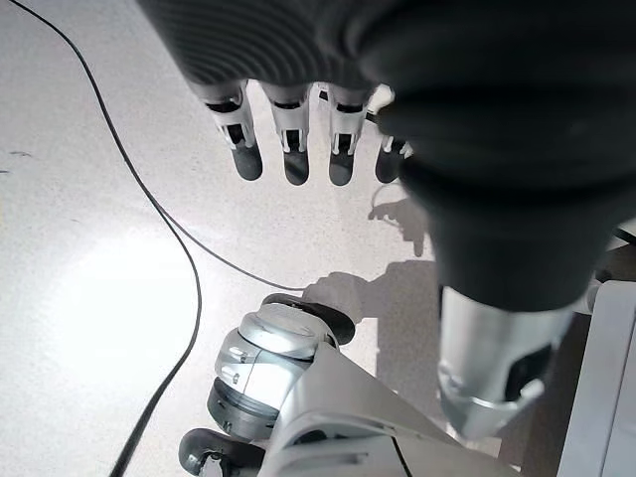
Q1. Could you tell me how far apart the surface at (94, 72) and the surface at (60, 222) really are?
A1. 30.9 cm

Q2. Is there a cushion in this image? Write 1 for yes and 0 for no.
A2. 0

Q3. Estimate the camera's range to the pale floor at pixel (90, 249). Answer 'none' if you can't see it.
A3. 58.1 cm

